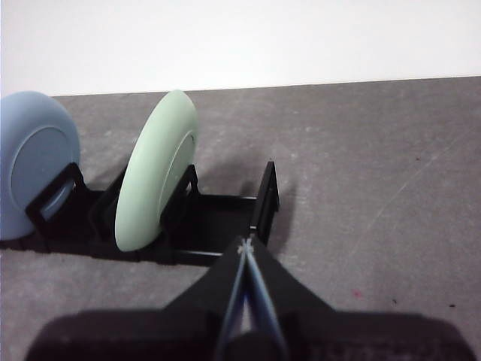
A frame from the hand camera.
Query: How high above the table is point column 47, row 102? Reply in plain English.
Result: It's 0.174 m up.
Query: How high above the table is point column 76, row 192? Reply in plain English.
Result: It's 0.029 m up.
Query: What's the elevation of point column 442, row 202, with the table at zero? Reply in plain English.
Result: Its height is 0.000 m.
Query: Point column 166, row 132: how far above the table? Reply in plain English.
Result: It's 0.176 m up.
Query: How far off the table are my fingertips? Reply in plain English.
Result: I'd estimate 0.232 m.
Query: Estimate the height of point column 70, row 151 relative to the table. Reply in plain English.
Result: It's 0.094 m up.
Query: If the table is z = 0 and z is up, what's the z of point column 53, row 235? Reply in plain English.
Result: It's 0.018 m up.
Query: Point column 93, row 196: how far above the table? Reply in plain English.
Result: It's 0.016 m up.
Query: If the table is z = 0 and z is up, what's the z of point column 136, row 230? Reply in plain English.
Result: It's 0.092 m up.
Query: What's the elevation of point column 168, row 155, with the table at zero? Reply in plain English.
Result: Its height is 0.154 m.
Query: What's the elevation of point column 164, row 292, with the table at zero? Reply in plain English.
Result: Its height is 0.000 m.
